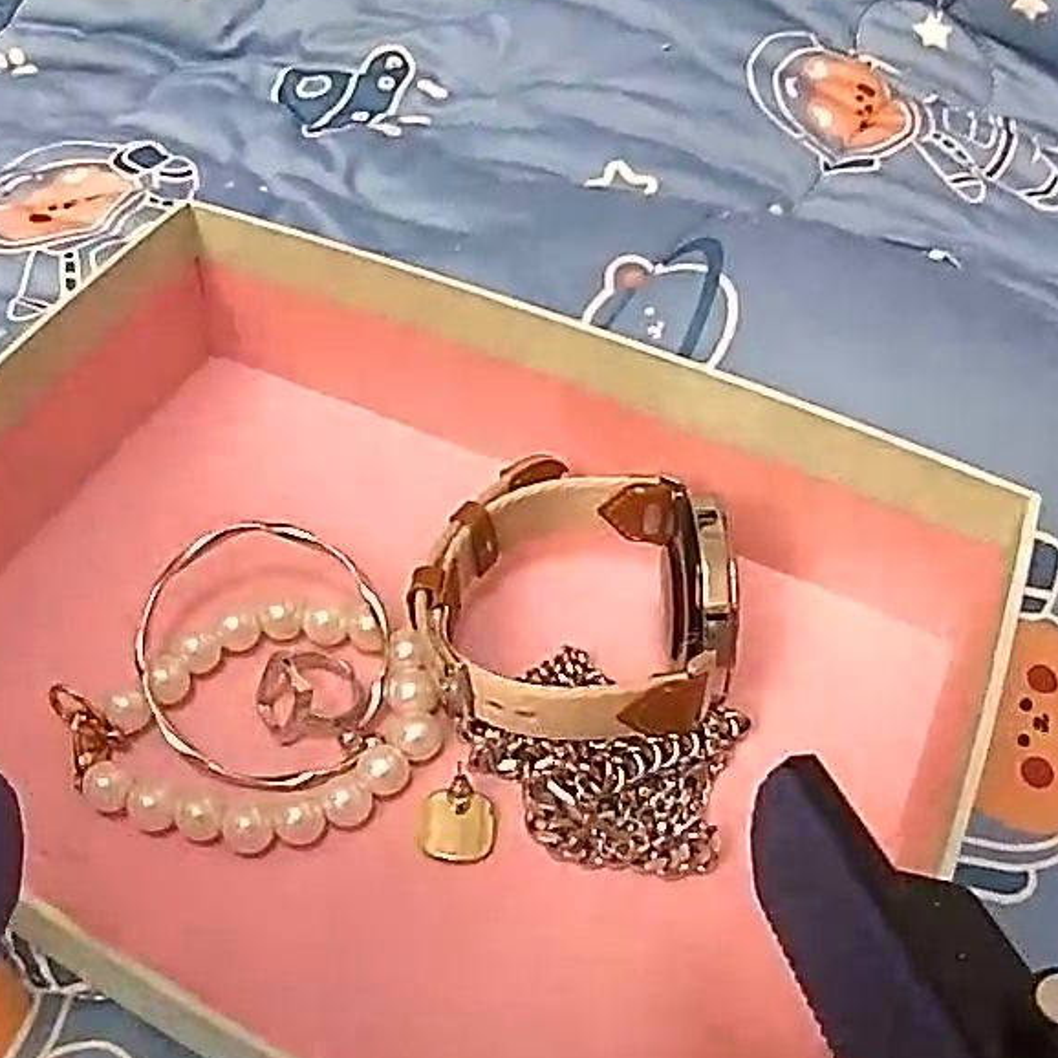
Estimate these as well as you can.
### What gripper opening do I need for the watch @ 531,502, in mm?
Approx. 61 mm

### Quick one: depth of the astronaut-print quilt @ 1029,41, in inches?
Approx. 13.5 in

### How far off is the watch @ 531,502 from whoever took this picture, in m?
Approx. 0.227 m

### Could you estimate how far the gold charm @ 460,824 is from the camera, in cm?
Approx. 20.1 cm

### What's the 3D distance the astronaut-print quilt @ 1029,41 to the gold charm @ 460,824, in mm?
Approx. 345 mm

